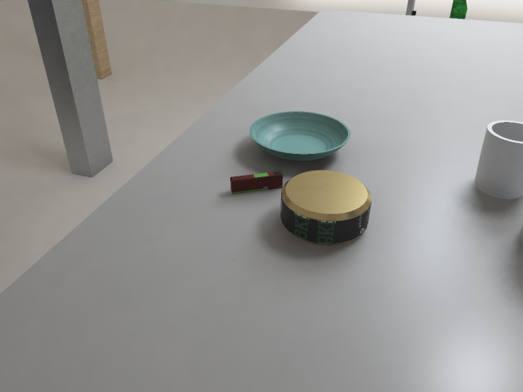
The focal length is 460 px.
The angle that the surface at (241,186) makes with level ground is 90°.
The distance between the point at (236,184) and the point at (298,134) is 158 millimetres.
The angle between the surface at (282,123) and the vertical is 47°.
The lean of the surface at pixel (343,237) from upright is 0°.
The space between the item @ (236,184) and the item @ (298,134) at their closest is 28 millimetres.
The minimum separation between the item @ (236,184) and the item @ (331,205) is 28 millimetres.
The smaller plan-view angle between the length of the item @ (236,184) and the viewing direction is 76°.
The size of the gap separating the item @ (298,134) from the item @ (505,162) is 143 millimetres.
